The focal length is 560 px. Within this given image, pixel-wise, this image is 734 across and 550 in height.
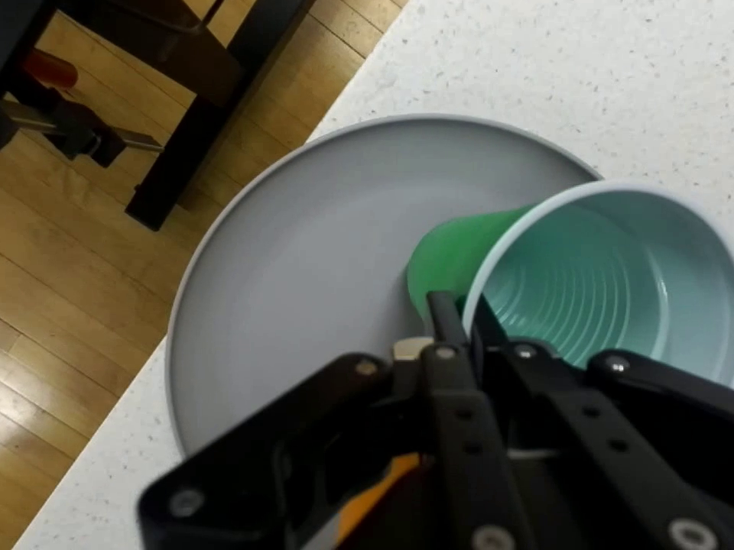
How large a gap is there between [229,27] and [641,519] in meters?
1.134

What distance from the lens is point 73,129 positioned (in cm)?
33.1

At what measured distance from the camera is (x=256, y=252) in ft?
0.925

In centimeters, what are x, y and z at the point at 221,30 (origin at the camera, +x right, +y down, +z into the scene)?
(-27.7, -46.5, 104.7)

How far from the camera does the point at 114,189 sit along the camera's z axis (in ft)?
3.656

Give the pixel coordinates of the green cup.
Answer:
(589, 279)

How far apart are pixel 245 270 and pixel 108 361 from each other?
1.034 m

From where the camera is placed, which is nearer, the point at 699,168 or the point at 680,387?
the point at 680,387

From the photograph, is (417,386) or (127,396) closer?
(417,386)

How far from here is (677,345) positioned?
0.189 m

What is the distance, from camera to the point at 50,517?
30.8cm

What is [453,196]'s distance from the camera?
286 mm

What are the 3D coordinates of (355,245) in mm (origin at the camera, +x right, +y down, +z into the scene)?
(-6, -15, 288)

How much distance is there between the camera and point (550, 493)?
8.9cm

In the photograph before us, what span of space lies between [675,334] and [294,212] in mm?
174

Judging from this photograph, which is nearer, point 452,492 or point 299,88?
point 452,492

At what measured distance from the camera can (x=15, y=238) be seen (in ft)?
3.685

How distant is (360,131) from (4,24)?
186 millimetres
